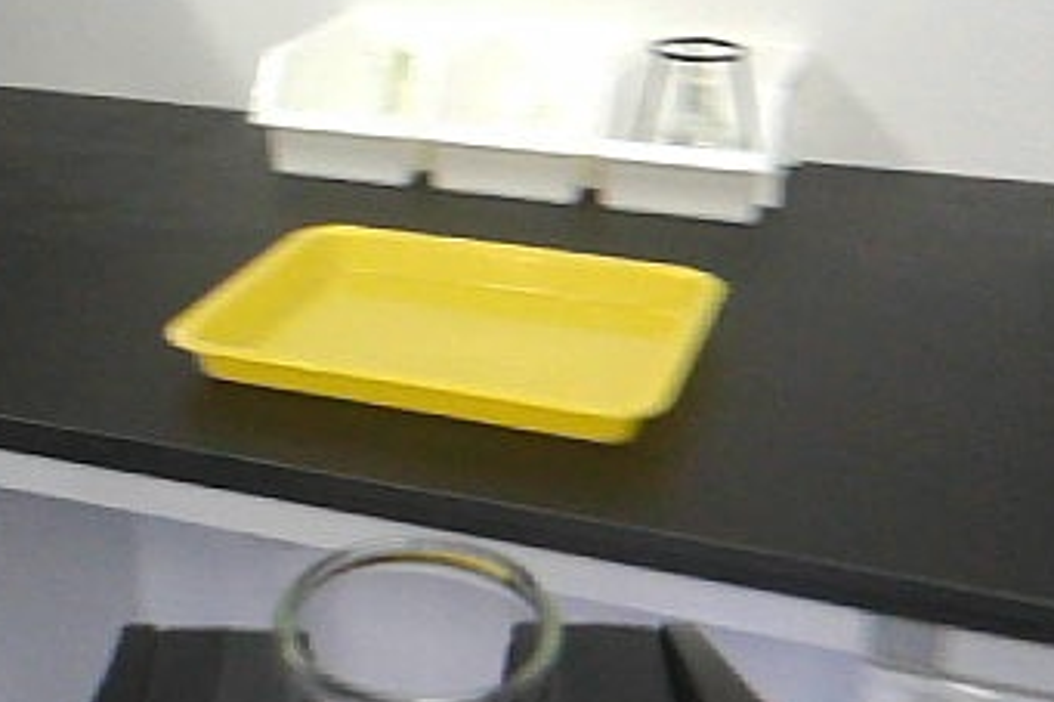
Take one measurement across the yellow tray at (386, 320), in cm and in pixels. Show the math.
True span ≈ 33.6 cm
Edges: (206, 297), (693, 360)
Apparent span = √((693 - 206)² + (360 - 297)²) = 491 px
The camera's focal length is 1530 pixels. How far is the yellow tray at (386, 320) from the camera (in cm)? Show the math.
Distance = focal length · true span / apparent span = 1530 · 33.6 / 491 = 104.7 cm
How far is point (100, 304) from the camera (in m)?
1.14
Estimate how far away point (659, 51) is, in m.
1.35
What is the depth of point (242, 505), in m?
0.92
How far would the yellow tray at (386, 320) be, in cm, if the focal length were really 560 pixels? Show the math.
Distance = focal length · true span / apparent span = 560 · 33.6 / 491 = 38.3 cm
